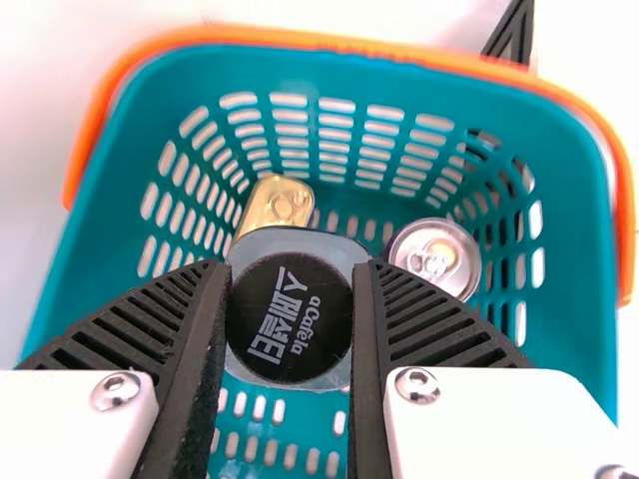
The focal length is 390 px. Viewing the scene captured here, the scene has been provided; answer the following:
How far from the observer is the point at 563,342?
0.627 ft

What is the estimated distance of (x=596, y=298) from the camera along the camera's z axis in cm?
17.6

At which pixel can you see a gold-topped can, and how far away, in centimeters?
(278,204), 34.4 centimeters

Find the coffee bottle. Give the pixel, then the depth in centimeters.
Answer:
(290,318), 11.2 centimeters

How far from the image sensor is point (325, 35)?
0.228 metres

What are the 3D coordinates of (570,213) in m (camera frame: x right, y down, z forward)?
(0.131, -0.011, 0.202)

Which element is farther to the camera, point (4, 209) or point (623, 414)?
point (4, 209)

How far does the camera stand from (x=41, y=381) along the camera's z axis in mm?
66

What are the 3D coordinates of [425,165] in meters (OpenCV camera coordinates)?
(0.085, -0.055, 0.311)

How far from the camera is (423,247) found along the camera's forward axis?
0.752 feet

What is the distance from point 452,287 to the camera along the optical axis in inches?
8.84

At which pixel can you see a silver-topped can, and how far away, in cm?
(436, 257), 22.7 cm

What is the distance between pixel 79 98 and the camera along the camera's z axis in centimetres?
29.9

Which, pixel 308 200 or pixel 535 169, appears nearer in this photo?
pixel 535 169

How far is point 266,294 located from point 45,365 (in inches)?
2.13

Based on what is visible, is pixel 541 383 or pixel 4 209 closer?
pixel 541 383

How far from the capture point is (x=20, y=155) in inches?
10.94

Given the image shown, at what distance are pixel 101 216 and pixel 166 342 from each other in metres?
0.134

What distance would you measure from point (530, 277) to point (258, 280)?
0.180 m

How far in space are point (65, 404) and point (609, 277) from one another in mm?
206
